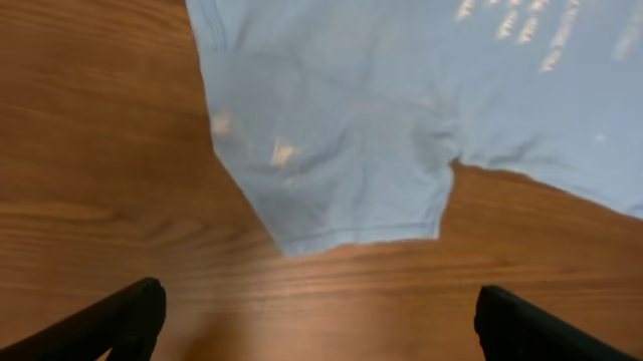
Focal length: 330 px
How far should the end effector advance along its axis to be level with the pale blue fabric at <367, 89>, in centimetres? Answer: approx. 20.1 centimetres
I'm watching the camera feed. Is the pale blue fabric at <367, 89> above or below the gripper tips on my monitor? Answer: above
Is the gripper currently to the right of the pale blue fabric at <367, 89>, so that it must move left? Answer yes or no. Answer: no
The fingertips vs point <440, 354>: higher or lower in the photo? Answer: higher
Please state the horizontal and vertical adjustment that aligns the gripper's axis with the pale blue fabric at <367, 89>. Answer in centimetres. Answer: right by 3.6 centimetres, up by 2.2 centimetres
